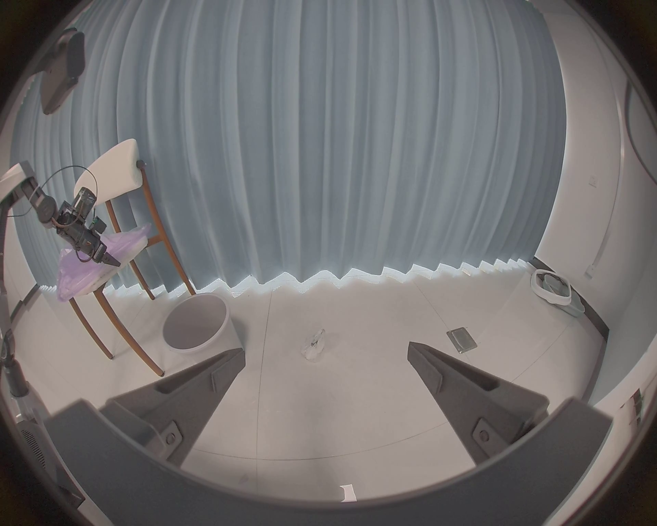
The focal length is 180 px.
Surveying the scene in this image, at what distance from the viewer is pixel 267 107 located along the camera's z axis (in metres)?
0.50

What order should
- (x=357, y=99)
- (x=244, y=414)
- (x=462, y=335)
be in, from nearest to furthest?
(x=244, y=414)
(x=357, y=99)
(x=462, y=335)

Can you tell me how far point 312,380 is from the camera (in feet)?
1.66

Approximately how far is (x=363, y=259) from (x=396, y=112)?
67.9 centimetres

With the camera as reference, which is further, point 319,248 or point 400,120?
point 319,248

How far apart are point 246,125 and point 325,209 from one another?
466mm

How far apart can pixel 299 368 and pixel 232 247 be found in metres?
0.61

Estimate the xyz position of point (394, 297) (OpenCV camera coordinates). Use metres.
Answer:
(0.316, 0.164, 0.803)

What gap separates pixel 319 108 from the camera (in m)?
0.52

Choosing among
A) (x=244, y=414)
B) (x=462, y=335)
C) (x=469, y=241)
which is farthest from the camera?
(x=469, y=241)

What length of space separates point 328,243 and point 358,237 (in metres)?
0.15

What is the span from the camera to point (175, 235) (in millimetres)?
640

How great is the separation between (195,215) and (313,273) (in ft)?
2.11

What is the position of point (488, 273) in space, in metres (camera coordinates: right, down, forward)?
(1.059, 0.069, 0.923)

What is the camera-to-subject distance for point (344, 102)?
50.5 cm

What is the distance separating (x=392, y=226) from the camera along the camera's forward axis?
0.81 m

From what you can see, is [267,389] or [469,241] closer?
[267,389]

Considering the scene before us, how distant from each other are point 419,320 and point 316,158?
78.4 cm

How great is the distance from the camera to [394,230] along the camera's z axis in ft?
2.70

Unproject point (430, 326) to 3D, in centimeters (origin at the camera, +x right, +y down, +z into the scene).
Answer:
(43.0, 26.5, 65.6)

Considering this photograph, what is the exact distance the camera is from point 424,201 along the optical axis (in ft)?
2.39

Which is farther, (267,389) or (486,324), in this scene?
(486,324)

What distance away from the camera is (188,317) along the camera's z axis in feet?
1.62
